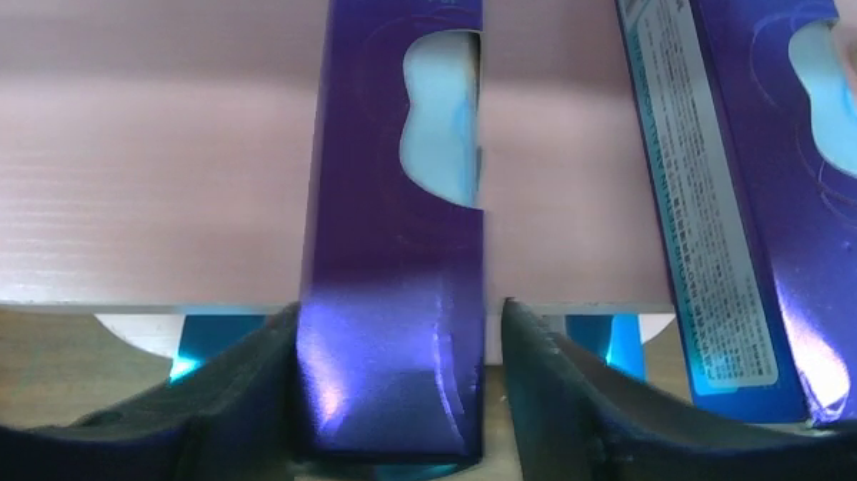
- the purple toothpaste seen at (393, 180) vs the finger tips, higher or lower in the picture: Higher
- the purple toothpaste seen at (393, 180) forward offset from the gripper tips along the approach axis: 1.3 cm
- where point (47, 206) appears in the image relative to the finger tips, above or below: Above
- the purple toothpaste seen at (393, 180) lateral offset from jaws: Left by 0.3 cm
